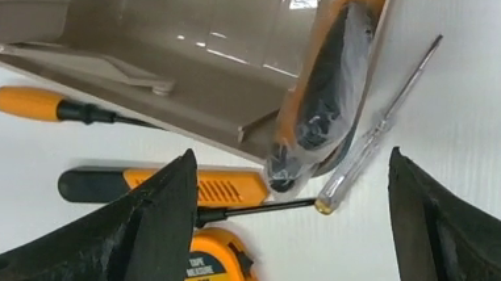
Question: Is the orange handle near (33, 103) beyond where the jaws end up after a 100 millimetres advance along their pointing direction?
Answer: Yep.

Question: Does the orange handle near (33, 103) sit on the left-hand side of the gripper in this picture?
Answer: Yep.

